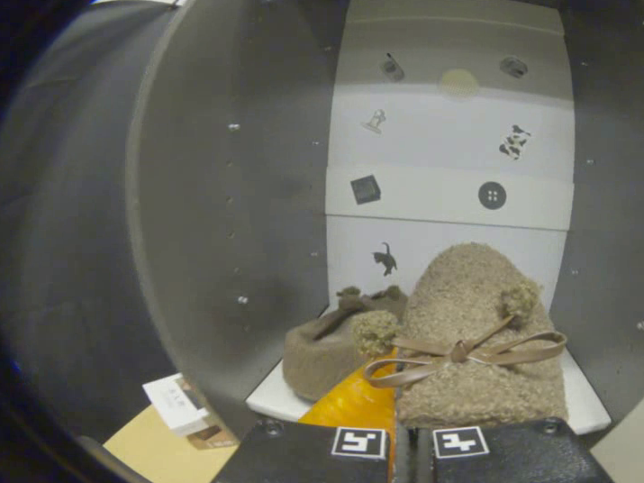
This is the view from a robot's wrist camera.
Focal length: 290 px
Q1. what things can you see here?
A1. a fuzzy brown hat with a ribbon bow, another brown hat, something bright orange, a small white card, and a white panel with little dark pictures on it.

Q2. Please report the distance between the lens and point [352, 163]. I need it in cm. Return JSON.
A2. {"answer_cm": 37.8}

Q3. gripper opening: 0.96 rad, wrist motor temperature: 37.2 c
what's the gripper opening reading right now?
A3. 0.96 rad

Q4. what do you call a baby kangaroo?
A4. a joey

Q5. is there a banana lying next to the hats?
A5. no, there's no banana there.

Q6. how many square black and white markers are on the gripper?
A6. two

